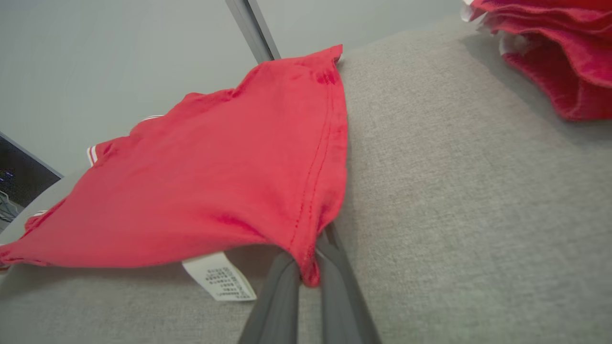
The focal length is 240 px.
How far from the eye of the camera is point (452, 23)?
260 mm

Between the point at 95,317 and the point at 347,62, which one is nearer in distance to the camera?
the point at 95,317

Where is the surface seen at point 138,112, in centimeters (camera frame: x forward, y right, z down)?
(76.6, -53.5, -24.7)

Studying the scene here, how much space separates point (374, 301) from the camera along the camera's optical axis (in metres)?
0.106

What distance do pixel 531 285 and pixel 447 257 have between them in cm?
3.1

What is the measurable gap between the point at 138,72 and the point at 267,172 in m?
0.765

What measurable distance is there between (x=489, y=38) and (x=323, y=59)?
0.514ft

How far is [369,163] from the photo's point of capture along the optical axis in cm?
15.5

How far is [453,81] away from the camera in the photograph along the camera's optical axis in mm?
181

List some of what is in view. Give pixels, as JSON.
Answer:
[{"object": "label", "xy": [219, 276]}]

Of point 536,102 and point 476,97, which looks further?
point 476,97

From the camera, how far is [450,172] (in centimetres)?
13.0

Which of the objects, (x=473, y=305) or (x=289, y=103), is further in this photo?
(x=289, y=103)

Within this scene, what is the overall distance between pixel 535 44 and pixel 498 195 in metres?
0.134

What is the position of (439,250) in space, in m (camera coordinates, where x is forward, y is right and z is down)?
(0.108, 0.064, 0.029)

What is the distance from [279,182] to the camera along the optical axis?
13.6cm

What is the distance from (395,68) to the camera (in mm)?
230

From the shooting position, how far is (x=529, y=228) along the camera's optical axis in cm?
10.0
